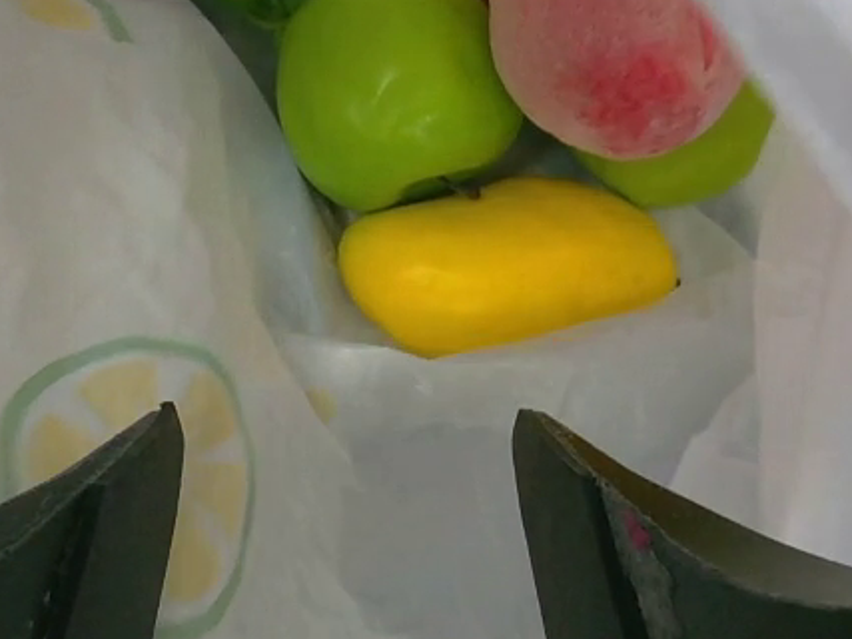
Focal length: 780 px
The camera depth at the green pear at (713, 150) is 25.6cm.
The side of the gripper that the green pear at (713, 150) is on is the right.
Horizontally, the green apple at (398, 76) is offset from the gripper to the right.
